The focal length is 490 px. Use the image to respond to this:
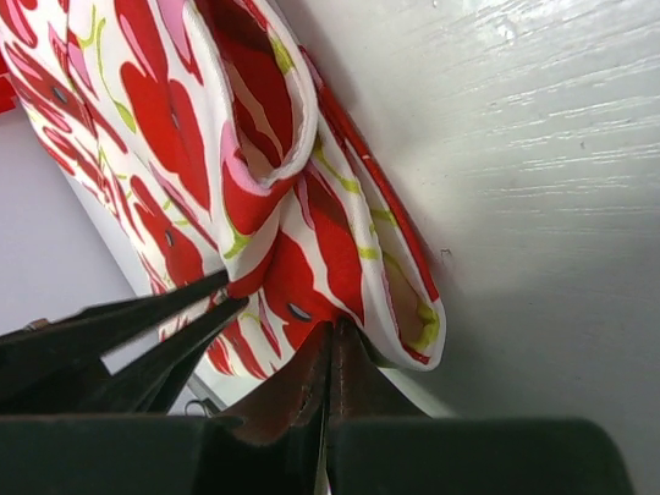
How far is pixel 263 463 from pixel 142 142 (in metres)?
0.155

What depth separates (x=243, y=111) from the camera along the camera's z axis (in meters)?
0.122

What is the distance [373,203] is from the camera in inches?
4.22

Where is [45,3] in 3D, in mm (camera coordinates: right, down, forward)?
(-100, -86, 177)

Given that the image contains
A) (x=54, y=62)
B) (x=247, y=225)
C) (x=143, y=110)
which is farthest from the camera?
(x=54, y=62)

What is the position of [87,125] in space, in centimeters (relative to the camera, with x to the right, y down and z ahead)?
(-10.9, -5.5, 22.4)

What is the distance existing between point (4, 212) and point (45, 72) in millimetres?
662

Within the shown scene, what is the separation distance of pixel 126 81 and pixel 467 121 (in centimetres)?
12.1

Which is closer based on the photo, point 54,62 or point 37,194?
point 54,62

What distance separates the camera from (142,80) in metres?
0.147

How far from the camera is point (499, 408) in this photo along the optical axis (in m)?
0.109

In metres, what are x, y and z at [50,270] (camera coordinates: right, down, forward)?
(-0.452, 0.038, 0.797)

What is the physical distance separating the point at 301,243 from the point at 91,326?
0.091 m

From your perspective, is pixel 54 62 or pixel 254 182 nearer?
pixel 254 182

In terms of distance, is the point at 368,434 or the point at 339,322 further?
the point at 339,322

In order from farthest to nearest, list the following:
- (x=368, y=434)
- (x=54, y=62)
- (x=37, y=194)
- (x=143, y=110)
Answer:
(x=37, y=194), (x=54, y=62), (x=143, y=110), (x=368, y=434)

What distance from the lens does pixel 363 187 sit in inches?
4.22

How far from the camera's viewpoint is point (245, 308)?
7.61 inches

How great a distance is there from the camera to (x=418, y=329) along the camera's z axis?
0.113m

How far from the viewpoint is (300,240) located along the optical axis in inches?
5.23

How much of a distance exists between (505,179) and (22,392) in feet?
0.537

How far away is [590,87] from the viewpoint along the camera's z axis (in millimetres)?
61

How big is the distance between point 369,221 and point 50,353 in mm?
125
